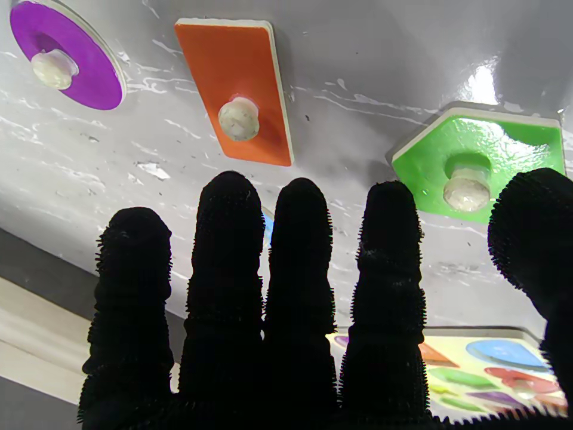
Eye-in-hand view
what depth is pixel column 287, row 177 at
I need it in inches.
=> 5.6 in
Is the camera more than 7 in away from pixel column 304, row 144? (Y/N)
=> N
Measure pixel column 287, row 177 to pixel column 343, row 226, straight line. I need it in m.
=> 0.038 m
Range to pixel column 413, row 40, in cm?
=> 8.0 cm
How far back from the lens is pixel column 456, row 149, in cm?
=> 9.8 cm
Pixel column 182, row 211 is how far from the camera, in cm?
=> 20.3 cm
